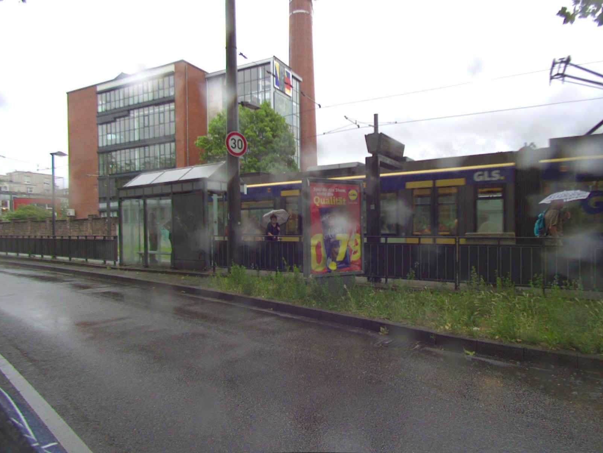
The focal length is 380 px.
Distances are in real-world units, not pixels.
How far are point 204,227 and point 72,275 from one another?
243 inches

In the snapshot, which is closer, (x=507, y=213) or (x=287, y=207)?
(x=507, y=213)

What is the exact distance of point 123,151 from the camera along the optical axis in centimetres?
4525

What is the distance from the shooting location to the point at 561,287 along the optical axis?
5.01 meters

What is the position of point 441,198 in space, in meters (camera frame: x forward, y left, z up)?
(9.65, -3.66, 0.71)

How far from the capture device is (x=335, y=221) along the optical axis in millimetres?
7399

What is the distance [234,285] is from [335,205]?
3.18 m

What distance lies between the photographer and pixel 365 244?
25.4 feet

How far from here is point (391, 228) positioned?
10355 mm

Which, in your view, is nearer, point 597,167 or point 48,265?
point 597,167

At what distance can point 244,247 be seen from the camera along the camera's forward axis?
979cm

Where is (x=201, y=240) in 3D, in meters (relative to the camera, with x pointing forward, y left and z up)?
(10.61, 2.78, -0.38)

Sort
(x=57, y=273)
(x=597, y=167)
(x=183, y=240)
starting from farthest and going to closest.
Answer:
1. (x=57, y=273)
2. (x=183, y=240)
3. (x=597, y=167)

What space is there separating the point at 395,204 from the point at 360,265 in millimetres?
3269

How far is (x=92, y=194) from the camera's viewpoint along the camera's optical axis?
45096 millimetres

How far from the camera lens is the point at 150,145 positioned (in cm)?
4017

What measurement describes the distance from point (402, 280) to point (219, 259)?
5.45m

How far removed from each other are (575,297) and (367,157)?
180 inches

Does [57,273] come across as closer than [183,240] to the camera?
No

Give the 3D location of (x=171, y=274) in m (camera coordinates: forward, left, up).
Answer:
(11.07, 3.76, -1.35)

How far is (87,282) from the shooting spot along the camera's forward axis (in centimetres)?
1258

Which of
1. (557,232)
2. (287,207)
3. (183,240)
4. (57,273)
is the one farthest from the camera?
(57,273)

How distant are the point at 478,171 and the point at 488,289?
3689 mm
